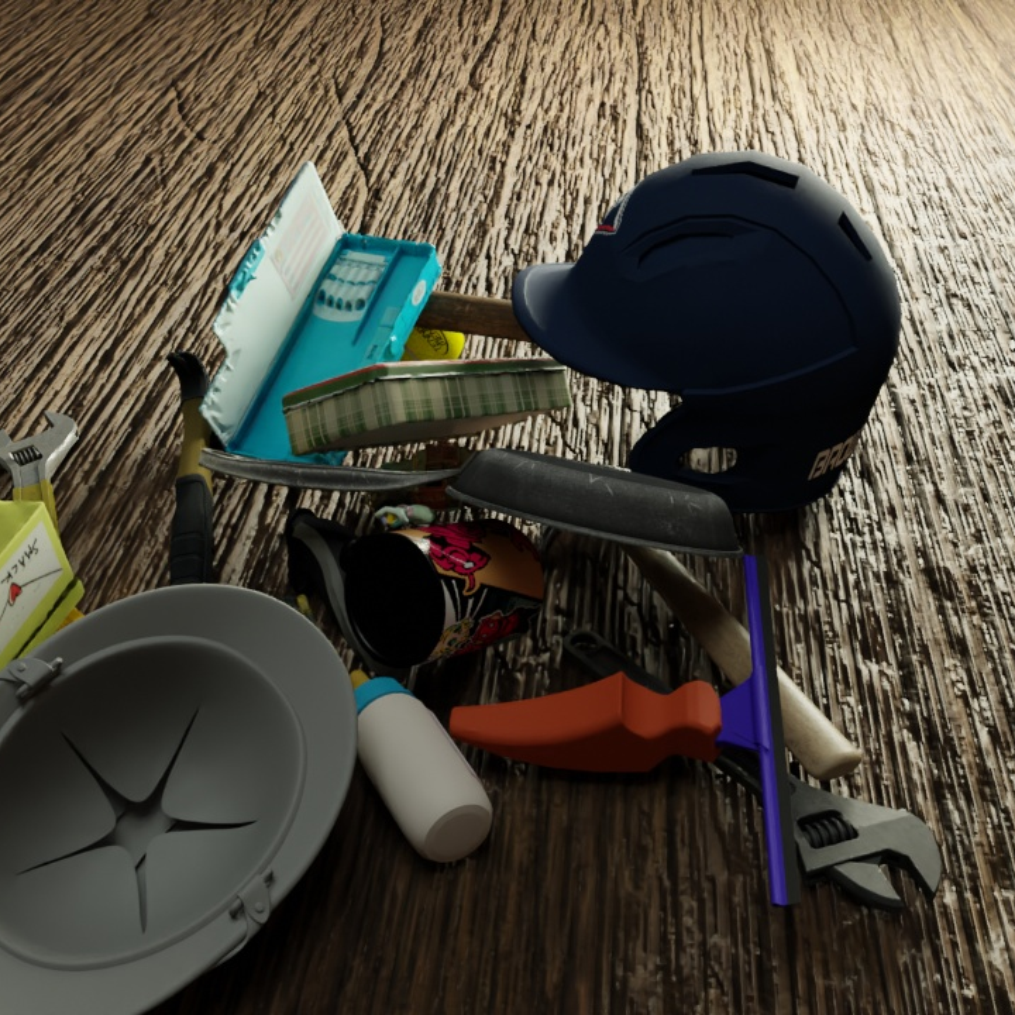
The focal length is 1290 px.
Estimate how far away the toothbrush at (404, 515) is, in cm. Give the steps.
Opposite edges: (373, 518), (434, 513)
True span across the line of sight ≈ 4.2 cm
Span in pixels = √((434 - 373)² + (518 - 513)²) = 61 px
Depth = focal length × true span / span in pixels = 1290 × 4.2 / 61 = 88.8 cm
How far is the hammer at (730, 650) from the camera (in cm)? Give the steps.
Opposite edges: (629, 546), (848, 775)
True span across the line of sight ≈ 20.5 cm
Span in pixels = √((848 - 629)² + (775 - 546)²) = 317 px
Depth = focal length × true span / span in pixels = 1290 × 20.5 / 317 = 83.4 cm
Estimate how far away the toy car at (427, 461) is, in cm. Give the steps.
Opposite edges: (370, 501), (458, 501)
True span across the line of sight ≈ 6.6 cm
Span in pixels = 458 - 370 = 88 px
Depth = focal length × true span / span in pixels = 1290 × 6.6 / 88 = 96.8 cm
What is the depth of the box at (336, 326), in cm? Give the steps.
Opposite edges: (359, 234), (236, 455)
True span across the line of sight ≈ 19.4 cm
Span in pixels = √((359 - 236)² + (455 - 234)²) = 253 px
Depth = focal length × true span / span in pixels = 1290 × 19.4 / 253 = 98.9 cm
